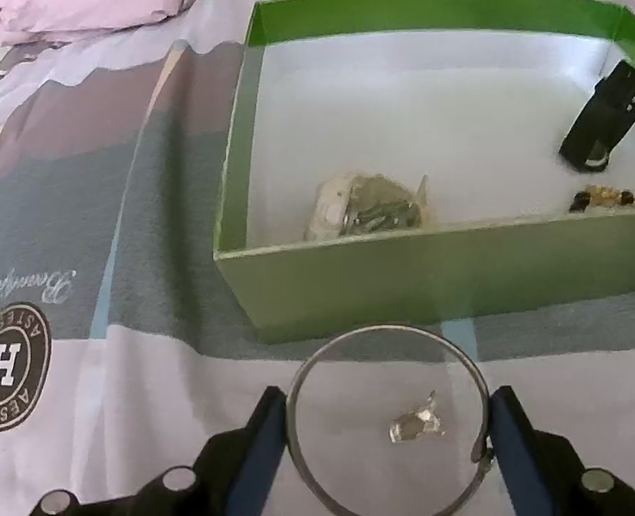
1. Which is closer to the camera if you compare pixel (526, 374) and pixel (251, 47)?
pixel (526, 374)
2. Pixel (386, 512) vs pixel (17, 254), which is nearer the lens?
pixel (386, 512)
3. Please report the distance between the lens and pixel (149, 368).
around 18.1cm
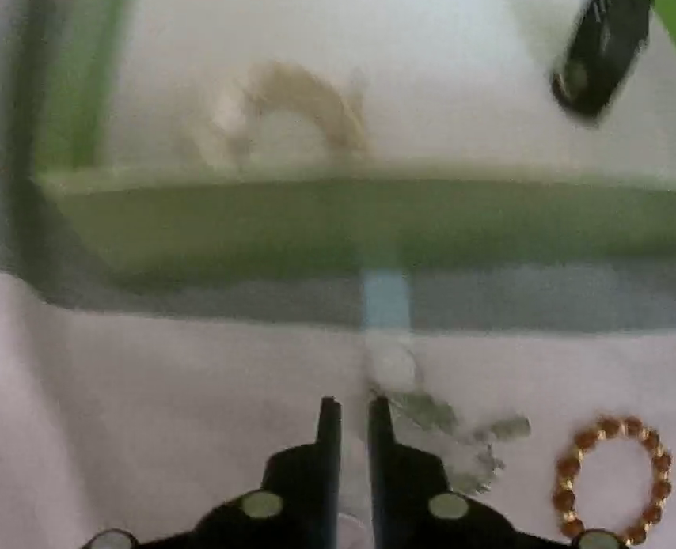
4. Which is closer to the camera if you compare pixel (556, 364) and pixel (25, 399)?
pixel (25, 399)
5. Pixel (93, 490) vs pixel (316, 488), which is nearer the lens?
pixel (316, 488)
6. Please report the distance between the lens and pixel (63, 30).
around 18.4cm
